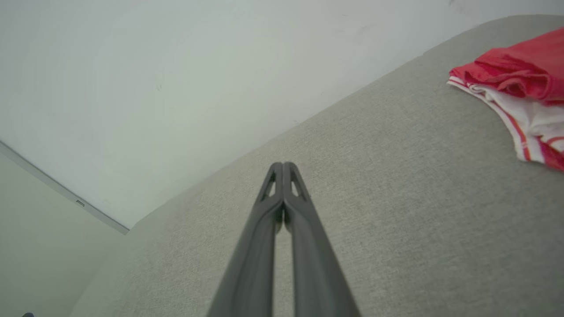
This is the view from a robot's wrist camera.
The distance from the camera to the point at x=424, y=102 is 27 cm.
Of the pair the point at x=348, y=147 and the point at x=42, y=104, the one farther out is the point at x=42, y=104.
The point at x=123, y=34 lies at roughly 56 cm from the camera.
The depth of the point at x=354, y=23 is 51 cm.
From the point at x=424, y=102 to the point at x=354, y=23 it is 34 cm.
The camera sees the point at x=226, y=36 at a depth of 54 cm.
